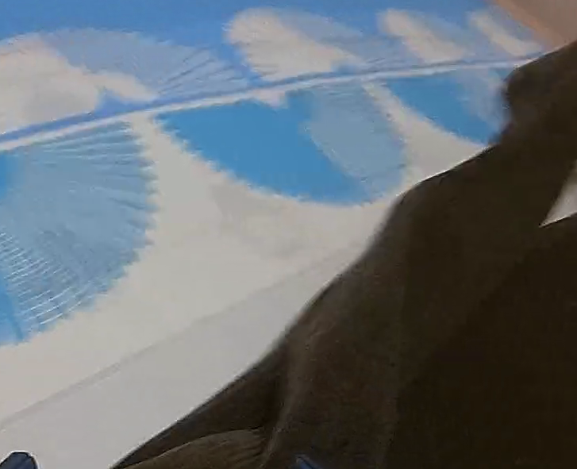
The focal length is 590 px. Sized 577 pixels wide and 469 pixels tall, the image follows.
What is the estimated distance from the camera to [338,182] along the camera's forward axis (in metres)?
0.476

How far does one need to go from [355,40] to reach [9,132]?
46.2 cm

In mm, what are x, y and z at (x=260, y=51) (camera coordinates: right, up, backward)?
(-23, 191, -599)

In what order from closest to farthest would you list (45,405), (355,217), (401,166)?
(45,405), (355,217), (401,166)

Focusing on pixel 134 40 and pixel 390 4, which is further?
pixel 390 4

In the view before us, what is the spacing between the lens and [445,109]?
664mm

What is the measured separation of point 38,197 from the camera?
351 millimetres

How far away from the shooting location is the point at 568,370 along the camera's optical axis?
0.389 m

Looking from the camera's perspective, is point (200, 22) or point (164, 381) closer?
point (164, 381)

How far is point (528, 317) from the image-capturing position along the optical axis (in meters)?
0.410

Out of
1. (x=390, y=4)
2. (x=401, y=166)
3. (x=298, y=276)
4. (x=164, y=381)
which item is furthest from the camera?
(x=390, y=4)

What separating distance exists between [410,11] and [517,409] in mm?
722

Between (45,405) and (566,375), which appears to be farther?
(566,375)

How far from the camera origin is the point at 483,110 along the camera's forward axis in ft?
2.338

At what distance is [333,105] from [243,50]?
0.110 m

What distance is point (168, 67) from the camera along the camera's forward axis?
1.696ft

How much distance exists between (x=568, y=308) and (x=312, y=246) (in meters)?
0.220

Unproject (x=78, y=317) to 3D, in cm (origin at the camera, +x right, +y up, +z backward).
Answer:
(-11.1, -4.3, -30.0)

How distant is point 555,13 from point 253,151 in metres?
1.288

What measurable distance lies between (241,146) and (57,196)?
0.517 feet

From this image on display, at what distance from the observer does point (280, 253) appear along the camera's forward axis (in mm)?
391

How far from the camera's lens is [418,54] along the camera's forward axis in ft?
2.495

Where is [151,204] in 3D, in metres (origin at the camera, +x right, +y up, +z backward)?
(-0.089, 0.021, -0.383)
